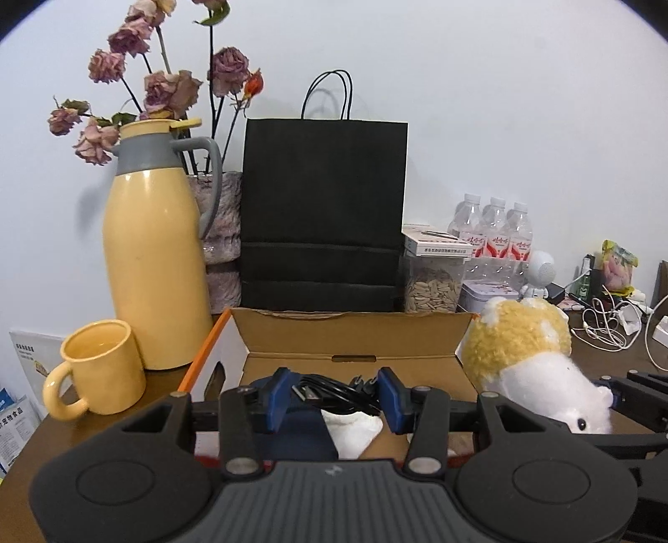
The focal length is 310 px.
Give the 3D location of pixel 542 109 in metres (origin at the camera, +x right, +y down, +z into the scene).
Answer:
(0.466, -0.433, 0.480)

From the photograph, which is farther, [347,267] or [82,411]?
[347,267]

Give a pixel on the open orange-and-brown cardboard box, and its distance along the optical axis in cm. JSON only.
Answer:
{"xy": [355, 334], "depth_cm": 39.8}

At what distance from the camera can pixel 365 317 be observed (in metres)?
0.388

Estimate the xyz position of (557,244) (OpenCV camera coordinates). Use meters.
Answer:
(0.544, -0.140, 0.606)

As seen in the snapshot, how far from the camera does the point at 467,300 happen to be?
528 mm

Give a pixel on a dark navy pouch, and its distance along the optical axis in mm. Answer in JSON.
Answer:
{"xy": [301, 435], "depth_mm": 242}

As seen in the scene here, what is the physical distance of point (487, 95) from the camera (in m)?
0.477

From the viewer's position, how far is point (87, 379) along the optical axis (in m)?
0.243

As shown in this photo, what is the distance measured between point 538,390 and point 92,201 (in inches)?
31.74

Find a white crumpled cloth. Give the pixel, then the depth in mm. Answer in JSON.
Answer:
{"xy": [355, 428], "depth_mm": 278}

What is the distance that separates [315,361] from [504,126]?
1.948 feet

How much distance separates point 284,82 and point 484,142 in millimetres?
408

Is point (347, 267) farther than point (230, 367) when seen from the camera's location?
Yes

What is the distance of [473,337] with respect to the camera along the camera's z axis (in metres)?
0.172

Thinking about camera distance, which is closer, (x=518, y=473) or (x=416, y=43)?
(x=518, y=473)

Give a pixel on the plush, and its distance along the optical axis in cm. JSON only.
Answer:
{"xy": [530, 368], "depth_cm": 13.6}

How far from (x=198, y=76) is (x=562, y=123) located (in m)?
0.798

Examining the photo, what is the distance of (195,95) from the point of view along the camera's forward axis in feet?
1.078

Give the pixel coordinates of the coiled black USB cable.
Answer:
(334, 391)

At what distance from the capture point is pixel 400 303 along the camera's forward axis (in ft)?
1.775

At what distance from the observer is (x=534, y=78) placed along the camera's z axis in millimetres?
449
